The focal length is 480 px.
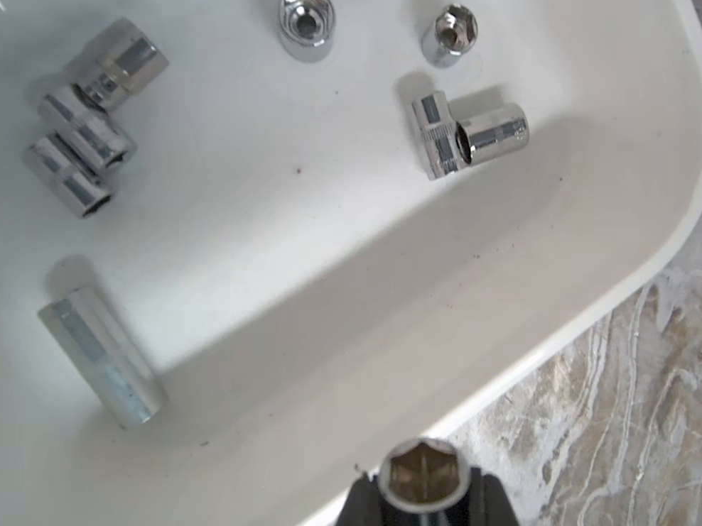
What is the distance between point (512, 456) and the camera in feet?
0.680

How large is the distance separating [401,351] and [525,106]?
0.105 meters

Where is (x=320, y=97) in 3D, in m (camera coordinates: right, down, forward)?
(-0.010, -0.058, 0.179)

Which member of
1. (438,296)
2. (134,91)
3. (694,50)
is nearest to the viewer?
(694,50)

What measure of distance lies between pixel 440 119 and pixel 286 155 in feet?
0.191

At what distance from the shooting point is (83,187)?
0.558ft

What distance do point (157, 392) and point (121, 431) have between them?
0.016 m

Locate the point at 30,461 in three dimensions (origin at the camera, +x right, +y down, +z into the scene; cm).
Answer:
(-10.2, 6.0, 17.9)

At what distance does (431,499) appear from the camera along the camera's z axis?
0.272 feet

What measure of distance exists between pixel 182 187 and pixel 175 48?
0.045m

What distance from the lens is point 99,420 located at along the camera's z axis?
7.25 inches

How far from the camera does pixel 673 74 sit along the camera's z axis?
0.128 m

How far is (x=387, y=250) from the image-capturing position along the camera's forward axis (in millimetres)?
188

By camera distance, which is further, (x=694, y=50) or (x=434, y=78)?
(x=434, y=78)

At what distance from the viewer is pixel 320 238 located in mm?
186

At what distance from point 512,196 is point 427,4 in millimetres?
78

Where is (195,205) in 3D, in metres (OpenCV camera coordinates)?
(-0.054, -0.020, 0.182)

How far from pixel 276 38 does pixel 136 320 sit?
107mm

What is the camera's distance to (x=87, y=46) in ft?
0.558

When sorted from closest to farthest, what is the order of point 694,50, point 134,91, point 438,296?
1. point 694,50
2. point 134,91
3. point 438,296

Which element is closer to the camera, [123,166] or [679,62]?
[679,62]

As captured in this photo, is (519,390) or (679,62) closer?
(679,62)

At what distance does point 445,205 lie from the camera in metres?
0.187
